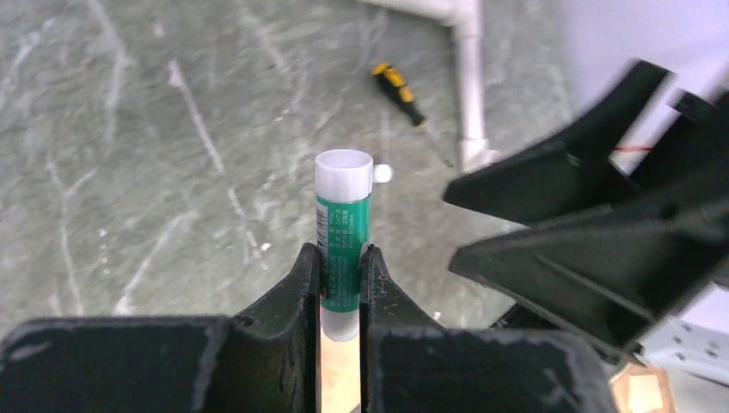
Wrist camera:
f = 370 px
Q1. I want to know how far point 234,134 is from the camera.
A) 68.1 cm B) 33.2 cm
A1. B

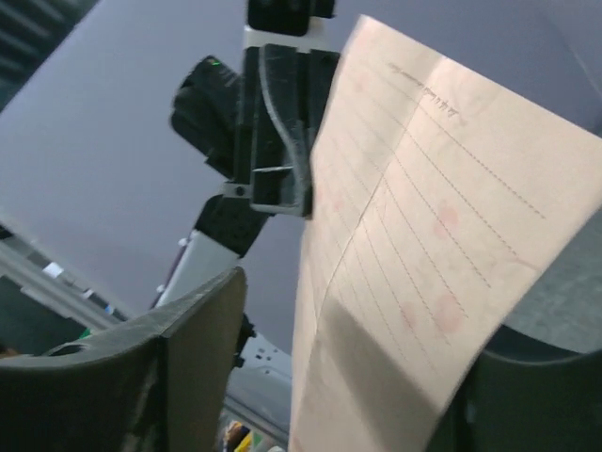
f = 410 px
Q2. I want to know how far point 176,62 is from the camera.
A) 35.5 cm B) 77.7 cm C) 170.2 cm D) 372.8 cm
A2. B

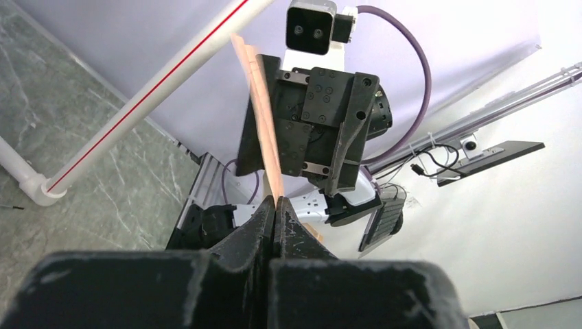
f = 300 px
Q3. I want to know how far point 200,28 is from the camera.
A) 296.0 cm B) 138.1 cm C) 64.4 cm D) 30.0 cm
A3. C

